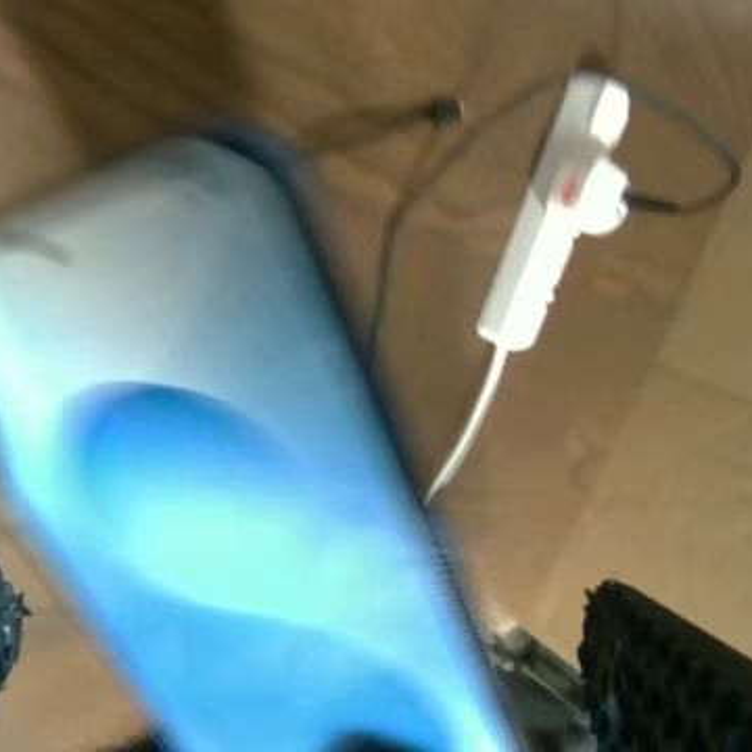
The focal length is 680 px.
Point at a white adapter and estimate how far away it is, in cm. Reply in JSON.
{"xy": [573, 207], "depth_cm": 46.4}
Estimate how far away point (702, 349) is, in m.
0.80
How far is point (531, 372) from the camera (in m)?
0.63
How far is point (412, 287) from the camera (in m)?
0.46
